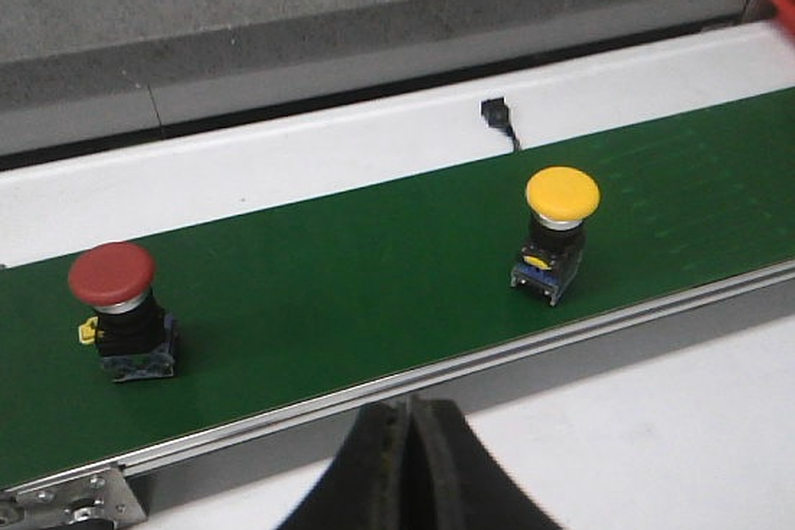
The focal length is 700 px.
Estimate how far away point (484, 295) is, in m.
0.420
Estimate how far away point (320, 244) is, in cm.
44.4
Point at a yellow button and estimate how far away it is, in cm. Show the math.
Location: (562, 195)
Endpoints: (526, 194), (599, 194)
Size in pixels = 599 - 526 = 73 px
Actual size: about 3.7 cm
Depth = focal length * actual size / size in pixels = 700 * 3.7 / 73 = 35.5 cm
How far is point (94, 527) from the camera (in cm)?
35.8
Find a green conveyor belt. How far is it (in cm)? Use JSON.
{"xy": [306, 300], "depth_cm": 41.8}
